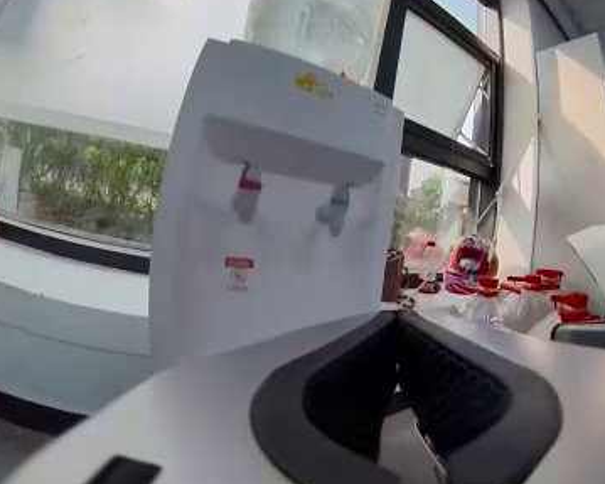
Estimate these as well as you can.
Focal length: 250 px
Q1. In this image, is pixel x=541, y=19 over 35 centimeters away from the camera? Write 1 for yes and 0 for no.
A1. 1

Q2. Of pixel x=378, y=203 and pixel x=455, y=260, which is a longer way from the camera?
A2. pixel x=455, y=260

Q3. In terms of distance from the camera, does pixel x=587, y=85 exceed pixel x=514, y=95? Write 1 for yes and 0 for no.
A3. 0

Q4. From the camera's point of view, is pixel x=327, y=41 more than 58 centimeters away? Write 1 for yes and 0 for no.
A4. 0

